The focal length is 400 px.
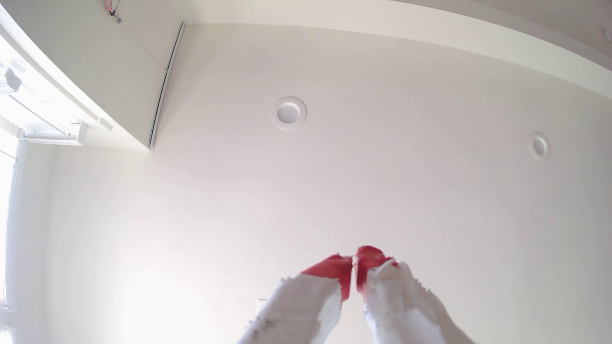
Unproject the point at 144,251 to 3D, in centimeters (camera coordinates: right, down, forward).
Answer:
(-53.7, 21.8, 106.7)

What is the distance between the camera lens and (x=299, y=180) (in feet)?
3.66

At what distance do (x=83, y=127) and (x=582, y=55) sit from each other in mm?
1750

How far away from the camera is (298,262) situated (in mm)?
1068

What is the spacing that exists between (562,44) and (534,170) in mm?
517

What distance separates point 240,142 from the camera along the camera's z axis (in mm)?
1136

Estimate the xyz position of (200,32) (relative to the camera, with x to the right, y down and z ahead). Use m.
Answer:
(-0.415, -0.510, 1.210)

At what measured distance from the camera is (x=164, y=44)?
3.642 ft

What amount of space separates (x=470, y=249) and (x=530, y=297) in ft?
0.98

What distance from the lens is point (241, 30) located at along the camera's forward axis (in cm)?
121.5

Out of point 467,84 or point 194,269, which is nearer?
point 194,269

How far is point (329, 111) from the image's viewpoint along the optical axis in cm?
115.9

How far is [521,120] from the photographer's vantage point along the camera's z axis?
1.17 metres

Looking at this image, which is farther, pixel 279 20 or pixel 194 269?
pixel 279 20

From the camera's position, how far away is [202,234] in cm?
108.0

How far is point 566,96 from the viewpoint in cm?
120.7

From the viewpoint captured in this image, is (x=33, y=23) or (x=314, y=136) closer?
(x=33, y=23)

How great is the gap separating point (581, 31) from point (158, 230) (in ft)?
5.83

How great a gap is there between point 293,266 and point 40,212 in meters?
0.97

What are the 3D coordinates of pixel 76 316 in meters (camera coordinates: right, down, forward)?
(-0.849, 0.474, 1.015)

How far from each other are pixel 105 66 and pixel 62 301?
0.84 metres
